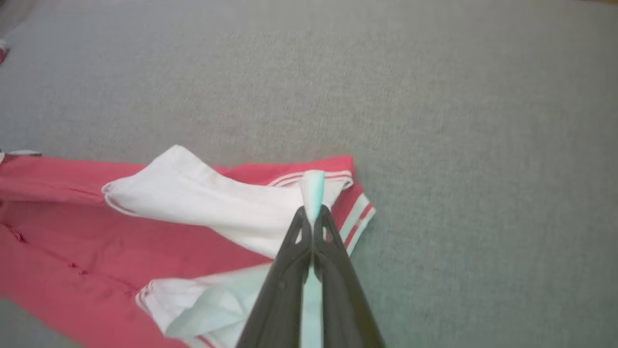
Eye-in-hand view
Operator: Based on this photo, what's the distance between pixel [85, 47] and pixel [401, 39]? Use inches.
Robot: 16.0 in
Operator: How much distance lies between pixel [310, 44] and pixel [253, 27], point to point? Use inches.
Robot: 2.9 in
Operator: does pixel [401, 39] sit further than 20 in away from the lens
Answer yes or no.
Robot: No
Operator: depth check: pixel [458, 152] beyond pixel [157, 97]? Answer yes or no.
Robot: No
